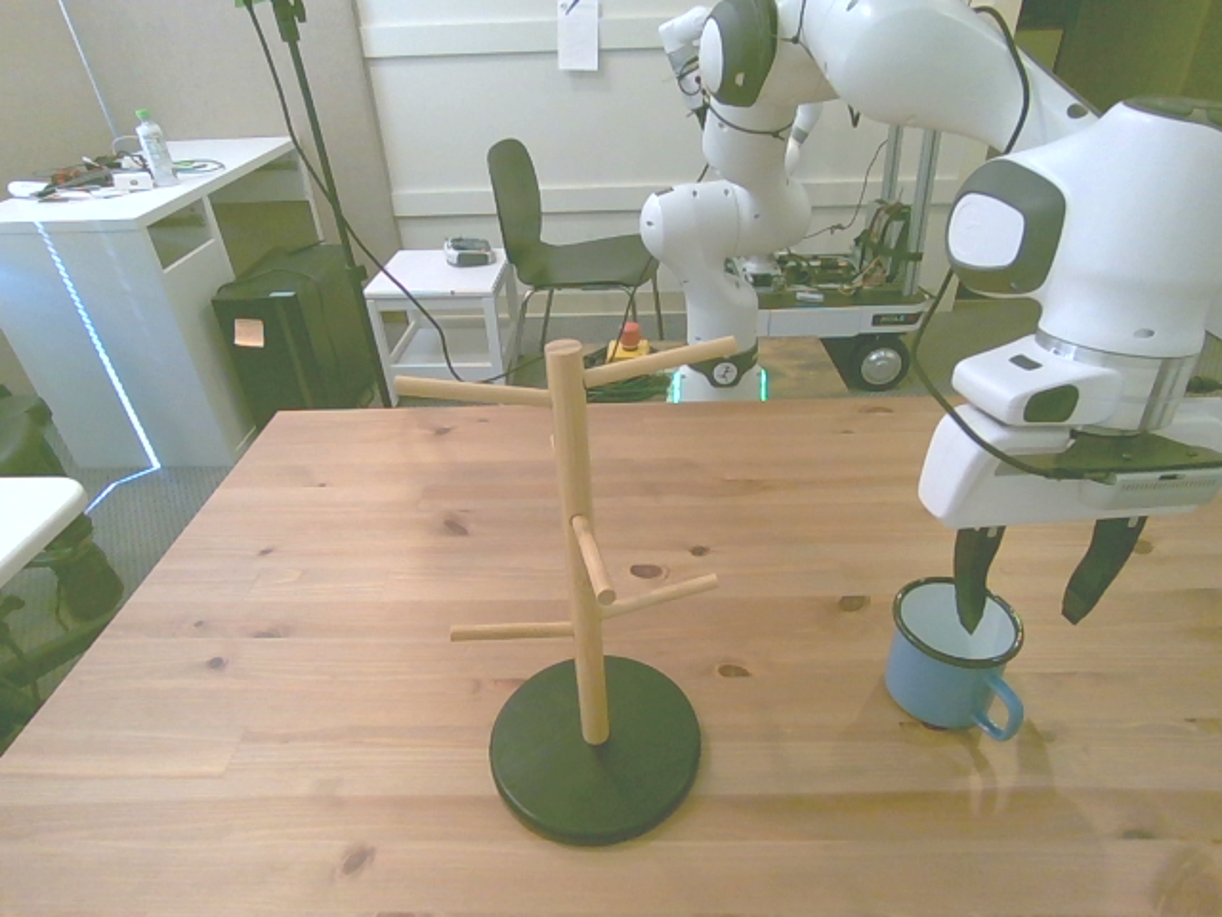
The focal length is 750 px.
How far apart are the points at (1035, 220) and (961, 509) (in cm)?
18.2
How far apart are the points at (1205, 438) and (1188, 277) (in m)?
0.14
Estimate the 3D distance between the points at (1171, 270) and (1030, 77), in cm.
26.4
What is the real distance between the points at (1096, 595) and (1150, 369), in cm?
19.6
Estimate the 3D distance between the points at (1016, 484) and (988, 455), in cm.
3.8
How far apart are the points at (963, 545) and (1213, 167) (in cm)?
26.4
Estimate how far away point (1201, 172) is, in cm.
38.7
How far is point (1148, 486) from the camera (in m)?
0.50
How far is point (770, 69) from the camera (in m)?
0.74
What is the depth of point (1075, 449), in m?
0.48
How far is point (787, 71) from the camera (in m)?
0.75
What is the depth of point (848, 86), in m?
0.63
